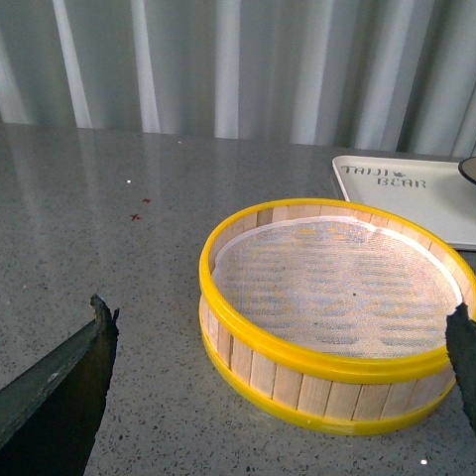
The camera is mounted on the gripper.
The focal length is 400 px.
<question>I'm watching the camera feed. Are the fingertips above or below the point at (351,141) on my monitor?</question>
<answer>below</answer>
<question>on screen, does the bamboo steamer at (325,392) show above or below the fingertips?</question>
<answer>below</answer>
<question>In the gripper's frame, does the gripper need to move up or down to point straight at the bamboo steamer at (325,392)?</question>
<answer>down</answer>
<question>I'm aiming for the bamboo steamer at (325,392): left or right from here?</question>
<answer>right</answer>
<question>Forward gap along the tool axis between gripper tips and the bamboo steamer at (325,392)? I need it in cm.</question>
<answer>8.8 centimeters</answer>
